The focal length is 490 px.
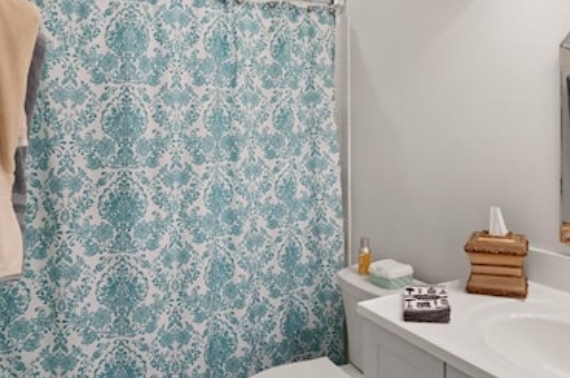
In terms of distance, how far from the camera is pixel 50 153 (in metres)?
1.84

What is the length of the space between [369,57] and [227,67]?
0.61 metres

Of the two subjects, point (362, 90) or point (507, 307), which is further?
point (362, 90)

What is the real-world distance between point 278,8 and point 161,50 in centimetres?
54

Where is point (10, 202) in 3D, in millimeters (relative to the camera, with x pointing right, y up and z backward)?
(-548, -24, -1116)

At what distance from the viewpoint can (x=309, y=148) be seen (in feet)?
7.23

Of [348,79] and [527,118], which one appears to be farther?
[348,79]

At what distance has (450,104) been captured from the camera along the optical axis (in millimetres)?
1673

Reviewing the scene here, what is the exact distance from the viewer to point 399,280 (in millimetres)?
1756

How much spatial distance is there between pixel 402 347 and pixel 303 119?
1218 mm

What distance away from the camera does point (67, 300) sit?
1.88 m

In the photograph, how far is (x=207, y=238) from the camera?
80.7 inches

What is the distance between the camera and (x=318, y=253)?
2240 millimetres

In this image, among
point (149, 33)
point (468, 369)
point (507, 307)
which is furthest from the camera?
point (149, 33)

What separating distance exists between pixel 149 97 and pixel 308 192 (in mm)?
755

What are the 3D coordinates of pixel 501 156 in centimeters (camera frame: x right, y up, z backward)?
(69, 10, -149)

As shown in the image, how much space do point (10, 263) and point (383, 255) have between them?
1402 millimetres

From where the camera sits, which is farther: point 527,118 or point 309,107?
point 309,107

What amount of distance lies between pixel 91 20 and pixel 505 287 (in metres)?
1.66

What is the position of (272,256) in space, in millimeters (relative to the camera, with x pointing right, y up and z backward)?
(-40, -286, -2164)

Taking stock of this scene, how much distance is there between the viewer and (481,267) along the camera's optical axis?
1352 millimetres

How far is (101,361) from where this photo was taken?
1.94m

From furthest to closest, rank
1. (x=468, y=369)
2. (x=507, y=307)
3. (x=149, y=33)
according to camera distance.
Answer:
(x=149, y=33)
(x=507, y=307)
(x=468, y=369)
